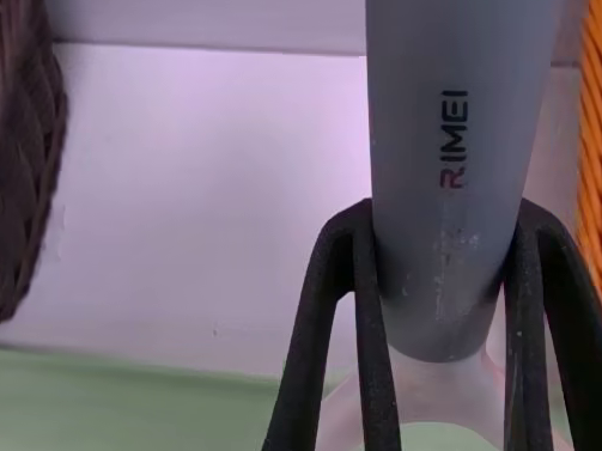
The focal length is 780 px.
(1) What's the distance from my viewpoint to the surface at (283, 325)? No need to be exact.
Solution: 0.34 m
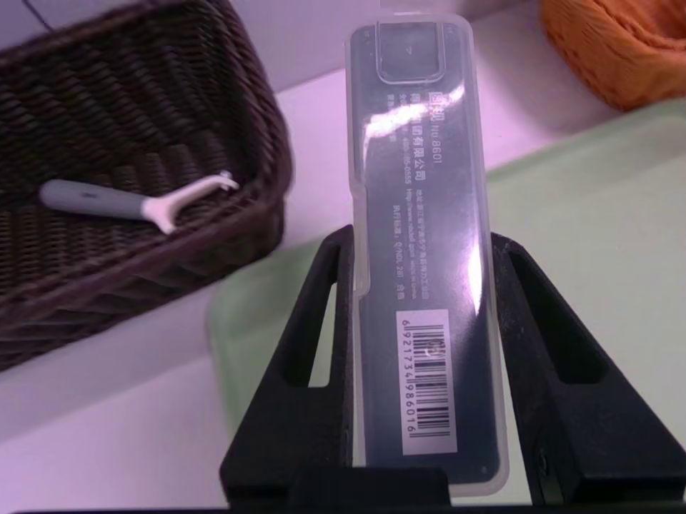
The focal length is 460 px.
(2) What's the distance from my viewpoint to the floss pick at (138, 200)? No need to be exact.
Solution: 0.34 m
